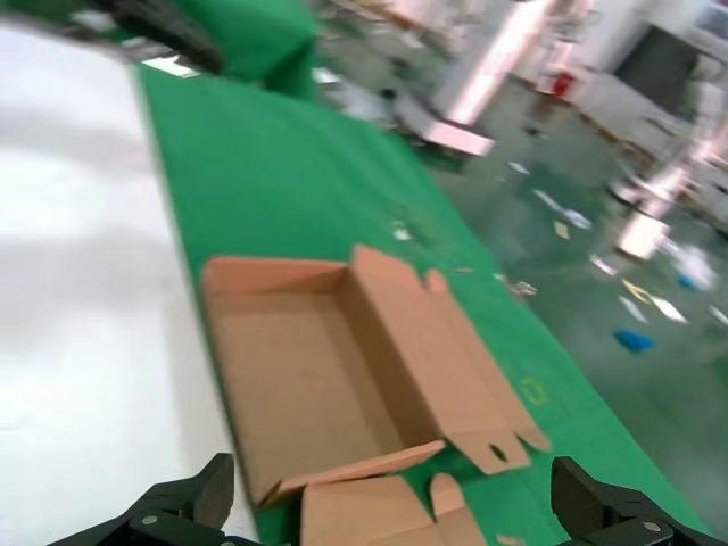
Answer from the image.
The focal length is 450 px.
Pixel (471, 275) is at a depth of eighty centimetres.
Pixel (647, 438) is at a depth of two hundred ten centimetres.
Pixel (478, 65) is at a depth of three hundred two centimetres.
